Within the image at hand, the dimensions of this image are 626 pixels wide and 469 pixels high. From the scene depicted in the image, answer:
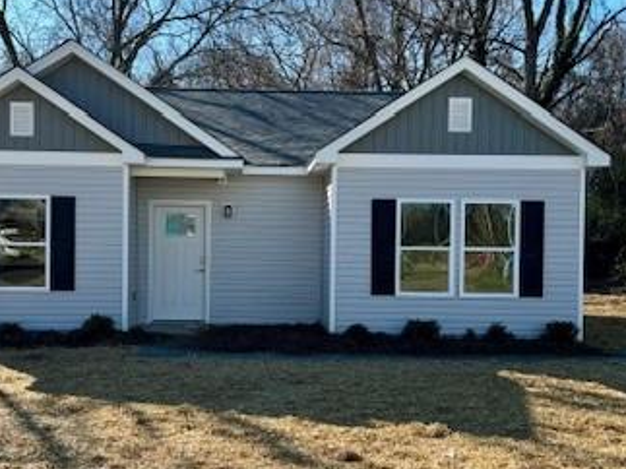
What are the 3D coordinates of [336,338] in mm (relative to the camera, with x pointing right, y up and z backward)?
(341, -1528, -13779)

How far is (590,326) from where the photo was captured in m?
17.3

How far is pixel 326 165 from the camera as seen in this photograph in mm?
14071

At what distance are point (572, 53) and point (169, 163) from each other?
18389 millimetres

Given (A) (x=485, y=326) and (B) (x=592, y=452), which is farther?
(A) (x=485, y=326)

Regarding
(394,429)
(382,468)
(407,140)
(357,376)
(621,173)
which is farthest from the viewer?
(621,173)

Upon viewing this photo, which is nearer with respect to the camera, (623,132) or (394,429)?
(394,429)

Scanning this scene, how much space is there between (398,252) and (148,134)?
449cm

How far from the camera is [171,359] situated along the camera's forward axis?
11.9 metres

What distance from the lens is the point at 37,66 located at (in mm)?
14912

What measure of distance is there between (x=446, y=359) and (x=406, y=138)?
3.43m

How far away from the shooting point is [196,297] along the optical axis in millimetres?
15513

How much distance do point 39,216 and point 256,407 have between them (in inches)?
256

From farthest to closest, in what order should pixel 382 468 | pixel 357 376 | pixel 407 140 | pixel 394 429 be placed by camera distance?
pixel 407 140 > pixel 357 376 > pixel 394 429 > pixel 382 468

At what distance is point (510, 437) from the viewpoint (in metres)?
7.51

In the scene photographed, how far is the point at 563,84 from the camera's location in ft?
108

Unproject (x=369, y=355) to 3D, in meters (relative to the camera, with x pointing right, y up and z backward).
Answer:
(0.77, -1.66, -12.78)

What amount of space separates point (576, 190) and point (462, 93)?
2.23 metres

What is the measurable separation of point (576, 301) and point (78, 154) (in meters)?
7.71

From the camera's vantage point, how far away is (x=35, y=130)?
45.1 feet

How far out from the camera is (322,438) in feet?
24.0

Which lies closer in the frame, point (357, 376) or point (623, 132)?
point (357, 376)

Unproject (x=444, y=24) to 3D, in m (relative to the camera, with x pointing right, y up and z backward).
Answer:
(4.27, 6.82, -30.69)
